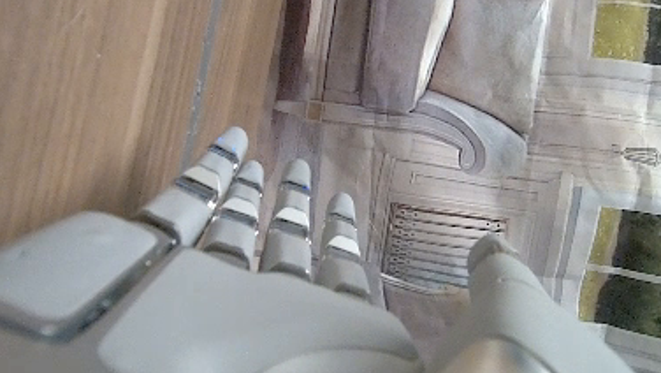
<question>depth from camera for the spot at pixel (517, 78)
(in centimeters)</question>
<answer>54.3 centimetres or so.</answer>
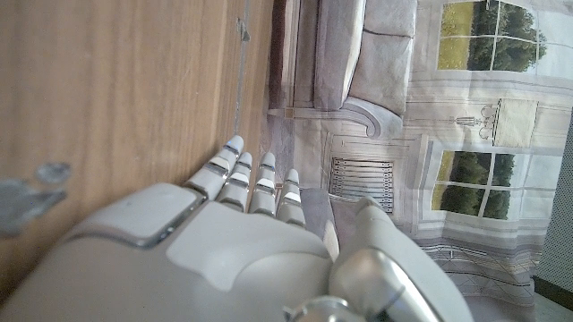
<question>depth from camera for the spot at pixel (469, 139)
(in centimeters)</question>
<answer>50.6 centimetres or so.</answer>
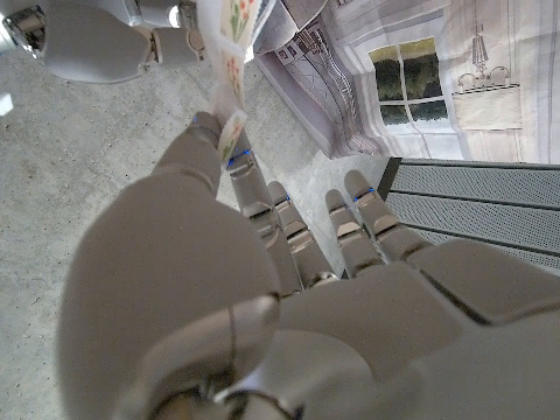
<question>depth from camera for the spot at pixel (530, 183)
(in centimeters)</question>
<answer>115.2 centimetres or so.</answer>
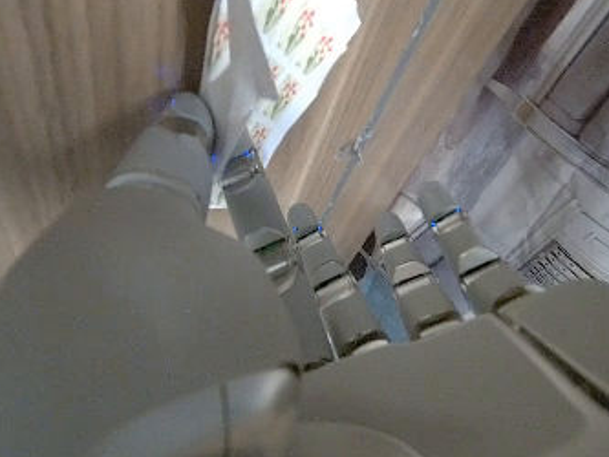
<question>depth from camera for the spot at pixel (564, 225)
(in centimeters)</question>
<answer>50.7 centimetres or so.</answer>
